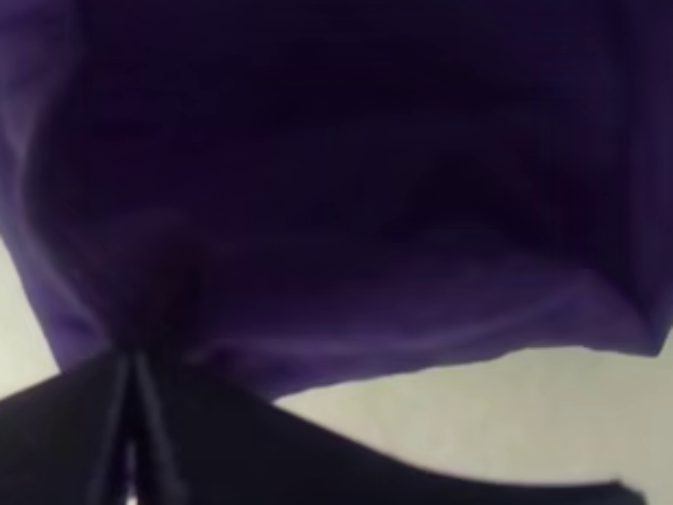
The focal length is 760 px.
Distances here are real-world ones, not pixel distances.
(1) Next, the distance between the spot at <243, 106> and the spot at <215, 141>.
Solution: 1.7 centimetres
(2) Next, the distance between the spot at <514, 53> and the spot at <18, 143>.
Options: 20.0 centimetres | 13.9 centimetres
Solution: 20.0 centimetres
(3) Next, the distance between the spot at <112, 136> and the spot at <470, 377>.
Options: 25.2 centimetres | 6.7 centimetres | 16.2 centimetres | 10.4 centimetres
Solution: 16.2 centimetres
(4) depth from camera for the spot at <215, 141>
Options: 23.0 centimetres | 38.4 centimetres
Solution: 23.0 centimetres
(5) Please tell me whether the spot at <514, 53> or the spot at <112, 136> is farther from the camera.
Options: the spot at <112, 136> | the spot at <514, 53>
Solution: the spot at <514, 53>
(6) In this picture, how far from the camera is the spot at <243, 106>?
Options: 23.8 centimetres | 48.5 centimetres | 99.0 centimetres | 201.8 centimetres
Solution: 23.8 centimetres
(7) The spot at <18, 143>: less than 30 centimetres from camera?
Options: Yes | No
Solution: Yes
(8) How do the spot at <470, 377> and the spot at <156, 55> compare, which is closer to the camera?
Options: the spot at <470, 377> | the spot at <156, 55>
Solution: the spot at <156, 55>
